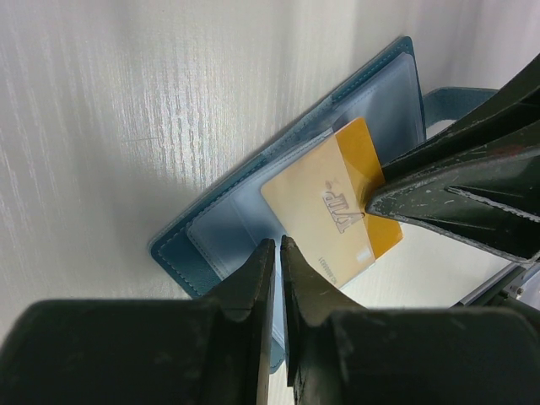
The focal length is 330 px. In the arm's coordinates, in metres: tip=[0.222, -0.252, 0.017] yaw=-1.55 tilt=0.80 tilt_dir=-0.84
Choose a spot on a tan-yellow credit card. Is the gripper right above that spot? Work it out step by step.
Tan-yellow credit card: pixel (312, 196)
Where the gripper would land: (267, 239)
Error right in the image ≈ 0.018 m
Error up in the image ≈ 0.021 m
Image right, in the arm's axes = (cos(yaw), sin(yaw)) = (cos(-1.55), sin(-1.55)) = (0.021, -1.000)
Image up, in the arm's axes = (-sin(yaw), cos(yaw)) = (1.000, 0.021)
Move = error right × image right + error up × image up = 0.018 × (0.021, -1.000) + 0.021 × (1.000, 0.021) = (0.021, -0.018) m
Target = tip + move = (0.222, -0.252) + (0.021, -0.018) = (0.243, -0.270) m
Length of the move = √(0.021² + (-0.018)²) = 0.028 m
Lined up (within 0.02 m)? 0.028 ≥ 0.02, so no
